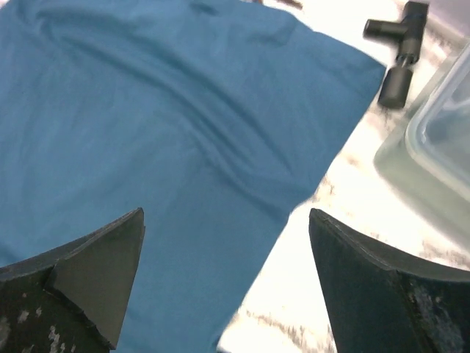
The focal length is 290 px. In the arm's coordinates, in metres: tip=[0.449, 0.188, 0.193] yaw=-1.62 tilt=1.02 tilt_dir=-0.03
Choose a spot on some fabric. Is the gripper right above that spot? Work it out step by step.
Fabric: at (203, 113)
Where the gripper would land: (238, 219)
Error right in the picture ≈ -0.039 m
Error up in the picture ≈ 0.120 m
Picture right, in the arm's axes = (cos(yaw), sin(yaw)) = (cos(-1.62), sin(-1.62)) = (-0.049, -0.999)
Picture up, in the arm's axes = (-sin(yaw), cos(yaw)) = (0.999, -0.049)
Move = error right × picture right + error up × picture up = -0.039 × (-0.049, -0.999) + 0.120 × (0.999, -0.049) = (0.122, 0.033) m
New position = tip + move = (0.449, 0.188) + (0.122, 0.033) = (0.571, 0.221) m
Length of the move = √(0.122² + 0.033²) = 0.126 m
Lined up (within 0.02 m)? 0.126 ≥ 0.02, so no
